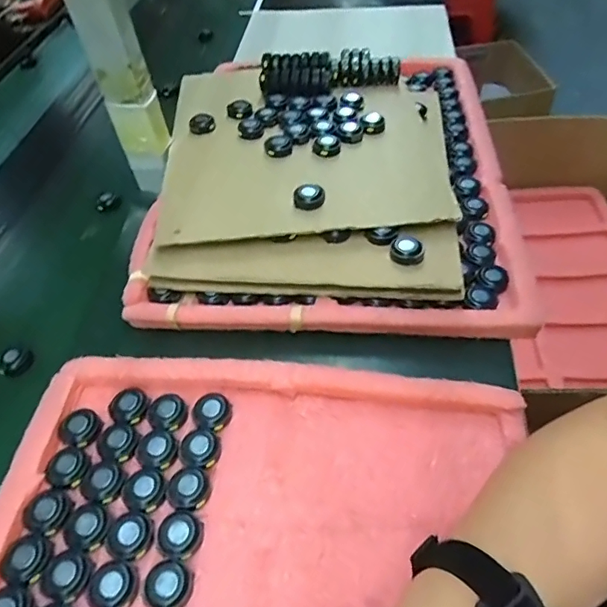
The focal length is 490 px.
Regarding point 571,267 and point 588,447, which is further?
point 571,267

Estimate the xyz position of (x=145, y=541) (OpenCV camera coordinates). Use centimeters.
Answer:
(-10.6, 16.0, 32.9)

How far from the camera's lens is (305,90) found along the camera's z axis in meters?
0.62

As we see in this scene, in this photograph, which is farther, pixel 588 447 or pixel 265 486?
pixel 265 486

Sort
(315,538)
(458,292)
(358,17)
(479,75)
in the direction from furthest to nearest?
(479,75) → (358,17) → (458,292) → (315,538)

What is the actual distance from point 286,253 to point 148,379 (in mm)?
169

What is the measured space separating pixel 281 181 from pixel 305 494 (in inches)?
12.55

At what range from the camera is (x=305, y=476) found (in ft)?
1.19

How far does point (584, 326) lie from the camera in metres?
0.75

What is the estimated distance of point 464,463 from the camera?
1.193 feet

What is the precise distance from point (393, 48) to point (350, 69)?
432mm

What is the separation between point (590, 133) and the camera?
847mm

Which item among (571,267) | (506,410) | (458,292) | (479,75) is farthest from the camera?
(479,75)

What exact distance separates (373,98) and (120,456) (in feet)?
1.61

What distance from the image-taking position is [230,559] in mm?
329

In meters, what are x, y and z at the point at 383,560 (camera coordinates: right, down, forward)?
(0.053, 0.169, 0.322)

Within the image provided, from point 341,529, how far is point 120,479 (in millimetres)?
164

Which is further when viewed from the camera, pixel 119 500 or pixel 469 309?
pixel 469 309

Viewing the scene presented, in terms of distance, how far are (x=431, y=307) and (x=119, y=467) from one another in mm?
292

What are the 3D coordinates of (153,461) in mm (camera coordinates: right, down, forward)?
(-111, 117, 363)

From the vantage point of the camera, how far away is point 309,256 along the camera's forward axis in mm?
463

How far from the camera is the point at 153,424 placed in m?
0.38

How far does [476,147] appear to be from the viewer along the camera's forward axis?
0.59 m
